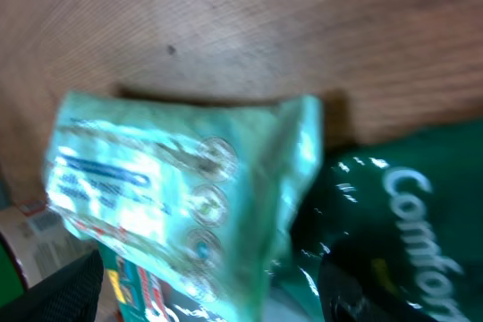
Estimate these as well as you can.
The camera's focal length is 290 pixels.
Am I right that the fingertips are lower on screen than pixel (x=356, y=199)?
Yes.

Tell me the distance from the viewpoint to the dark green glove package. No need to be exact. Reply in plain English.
The camera is separated from the dark green glove package by 3 inches.

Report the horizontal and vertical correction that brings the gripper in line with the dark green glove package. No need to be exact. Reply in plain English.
Lining the jaws up with the dark green glove package requires a translation of 2 inches right and 1 inch up.

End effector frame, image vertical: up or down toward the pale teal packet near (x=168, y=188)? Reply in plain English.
In the wrist camera image, pointing straight at the pale teal packet requires the gripper to move up.

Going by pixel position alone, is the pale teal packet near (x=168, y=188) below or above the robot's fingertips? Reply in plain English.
In the frame, the pale teal packet near (x=168, y=188) is above the robot's fingertips.

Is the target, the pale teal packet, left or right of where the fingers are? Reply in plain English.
The pale teal packet is positioned to the gripper's left.

